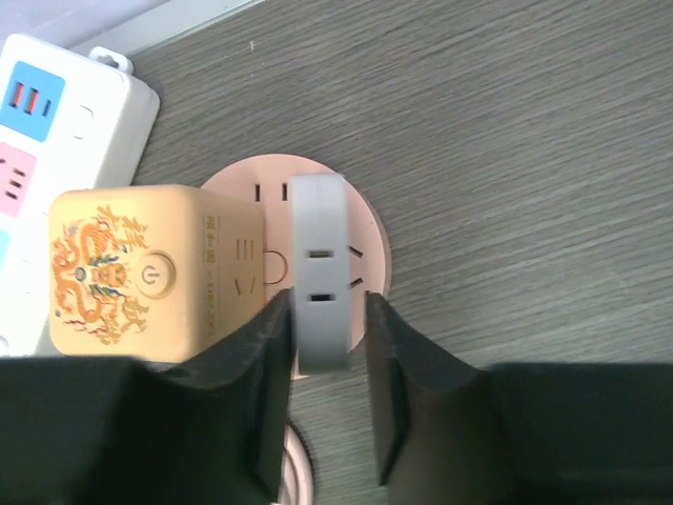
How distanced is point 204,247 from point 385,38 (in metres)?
0.142

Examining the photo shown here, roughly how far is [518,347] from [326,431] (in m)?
0.101

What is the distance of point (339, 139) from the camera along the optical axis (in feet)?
0.672

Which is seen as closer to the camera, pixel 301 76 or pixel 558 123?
pixel 558 123

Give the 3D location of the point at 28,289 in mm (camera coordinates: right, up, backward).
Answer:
(-156, -19, -206)

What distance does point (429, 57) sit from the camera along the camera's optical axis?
0.196 meters

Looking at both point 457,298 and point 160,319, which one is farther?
point 457,298

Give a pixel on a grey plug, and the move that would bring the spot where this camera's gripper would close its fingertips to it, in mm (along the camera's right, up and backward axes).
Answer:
(320, 226), offset (-2, 25, 30)

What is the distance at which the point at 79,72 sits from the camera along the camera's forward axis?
0.658 ft

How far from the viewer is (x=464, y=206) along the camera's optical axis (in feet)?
0.632

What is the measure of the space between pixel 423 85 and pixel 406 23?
32 mm

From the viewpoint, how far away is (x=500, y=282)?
7.45 inches

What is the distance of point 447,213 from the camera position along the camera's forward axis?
7.65 inches

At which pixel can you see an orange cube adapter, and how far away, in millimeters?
(137, 274), 126 millimeters

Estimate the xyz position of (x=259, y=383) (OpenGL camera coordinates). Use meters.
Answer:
(-0.014, -0.024, -0.075)

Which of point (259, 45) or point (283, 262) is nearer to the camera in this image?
point (283, 262)

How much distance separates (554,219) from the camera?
185 millimetres

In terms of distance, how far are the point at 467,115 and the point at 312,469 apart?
0.189 metres

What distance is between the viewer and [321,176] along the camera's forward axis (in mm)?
123

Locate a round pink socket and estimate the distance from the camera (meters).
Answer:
(374,262), 0.166 meters
